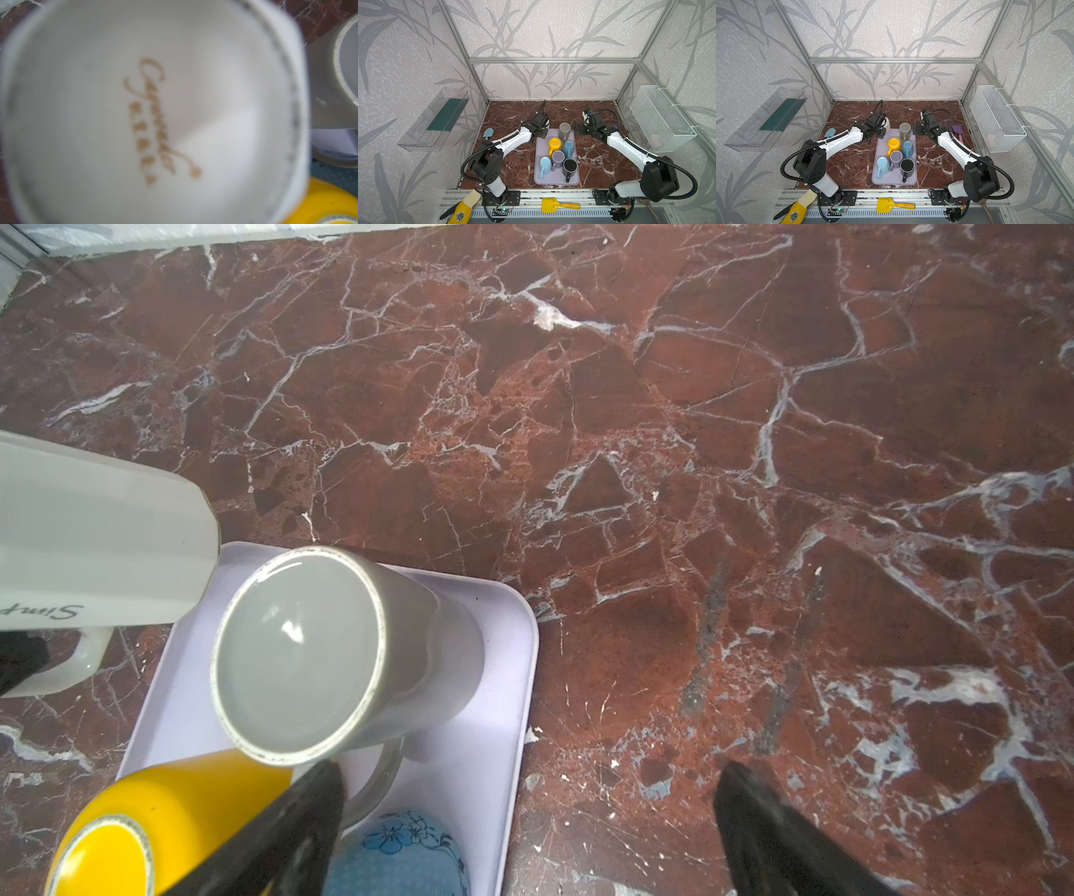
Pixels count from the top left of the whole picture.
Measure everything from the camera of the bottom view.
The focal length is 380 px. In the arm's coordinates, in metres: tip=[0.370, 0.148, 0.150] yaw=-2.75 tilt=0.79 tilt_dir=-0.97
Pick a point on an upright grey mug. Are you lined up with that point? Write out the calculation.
Upright grey mug: pixel (303, 654)
Going straight down, the gripper lands at: (567, 726)
Offset right in the picture ≈ -0.089 m
Offset up in the picture ≈ 0.033 m
Picture right, in the arm's axes = (cos(yaw), sin(yaw)) = (cos(-2.75), sin(-2.75)) = (-0.924, -0.382)
Picture up, in the arm's axes = (-sin(yaw), cos(yaw)) = (0.382, -0.924)
Move = offset right * picture right + offset up * picture up = -0.089 * (-0.924, -0.382) + 0.033 * (0.382, -0.924) = (0.095, 0.004) m
New position = tip + move = (0.370, 0.148) + (0.095, 0.004) = (0.465, 0.152) m
Distance to move = sqrt(0.095^2 + 0.004^2) = 0.095 m
Lined up (within 0.02 m)? 0.095 >= 0.02, so no
